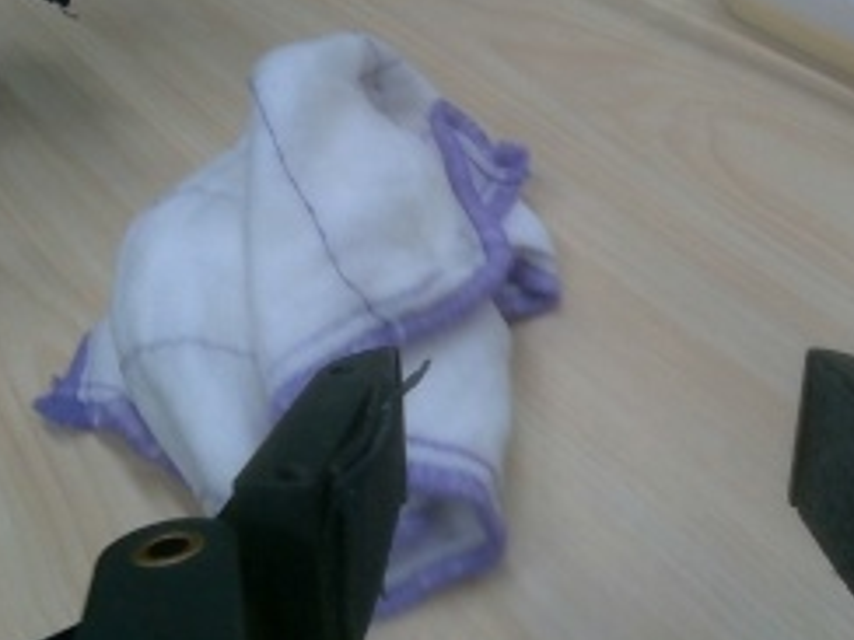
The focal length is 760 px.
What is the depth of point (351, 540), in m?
0.074
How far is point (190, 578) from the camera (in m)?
0.062
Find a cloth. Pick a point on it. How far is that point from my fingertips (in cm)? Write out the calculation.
Where the fingertips would meet: pixel (590, 408), depth ≈ 11.2 cm
Cloth: pixel (316, 260), depth ≈ 15.3 cm
Forward = object depth − fingertip depth = 15.3 − 11.2 = 4.1 cm
Right of the fingertips ≈ -5.2 cm
Down from the fingertips ≈ -2.7 cm
Distance = √(forward² + right² + down²) = √(4.1² + (-5.2)² + (-2.7)²) = 7.2 cm
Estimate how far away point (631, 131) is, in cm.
23.8
